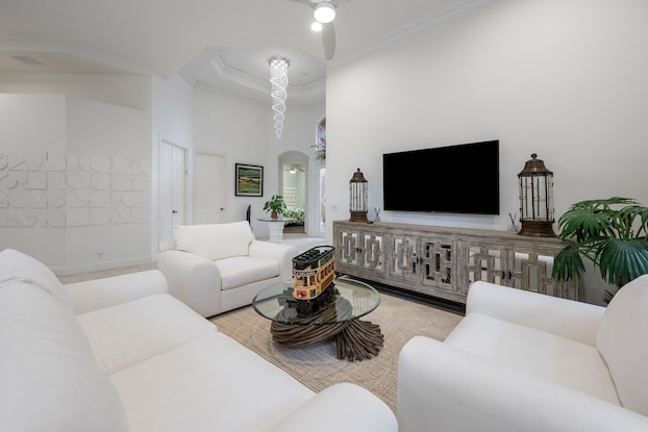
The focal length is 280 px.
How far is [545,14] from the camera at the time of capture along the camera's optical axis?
2669 mm

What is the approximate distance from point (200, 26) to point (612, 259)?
183 inches

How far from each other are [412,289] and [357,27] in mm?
3259

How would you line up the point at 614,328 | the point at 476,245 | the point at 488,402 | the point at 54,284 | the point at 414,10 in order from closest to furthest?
the point at 488,402 < the point at 614,328 < the point at 54,284 < the point at 476,245 < the point at 414,10

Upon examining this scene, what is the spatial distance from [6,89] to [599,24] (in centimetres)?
775

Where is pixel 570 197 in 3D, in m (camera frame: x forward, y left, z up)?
(2.58, -2.24, 0.17)

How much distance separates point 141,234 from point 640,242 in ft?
19.1

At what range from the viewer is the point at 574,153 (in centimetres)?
255

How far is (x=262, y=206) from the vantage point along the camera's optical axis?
7.35 metres

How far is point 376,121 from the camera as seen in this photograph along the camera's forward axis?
3.91 m

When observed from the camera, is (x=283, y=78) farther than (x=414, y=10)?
Yes

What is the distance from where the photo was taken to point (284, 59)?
16.9 feet

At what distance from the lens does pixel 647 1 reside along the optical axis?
7.36ft

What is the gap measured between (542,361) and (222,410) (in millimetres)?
1259

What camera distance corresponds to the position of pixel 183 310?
162 centimetres

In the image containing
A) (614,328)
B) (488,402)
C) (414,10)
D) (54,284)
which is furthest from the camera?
(414,10)

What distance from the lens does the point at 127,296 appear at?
178cm

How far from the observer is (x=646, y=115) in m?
2.26

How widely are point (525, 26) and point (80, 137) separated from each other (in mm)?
5753

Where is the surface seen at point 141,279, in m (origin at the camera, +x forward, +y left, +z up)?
(1.90, 1.23, -0.43)

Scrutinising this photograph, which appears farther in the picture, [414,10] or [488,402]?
[414,10]

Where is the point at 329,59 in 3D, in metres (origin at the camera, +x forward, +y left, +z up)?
(4.28, -0.09, 2.36)

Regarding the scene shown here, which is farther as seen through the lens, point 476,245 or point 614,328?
point 476,245
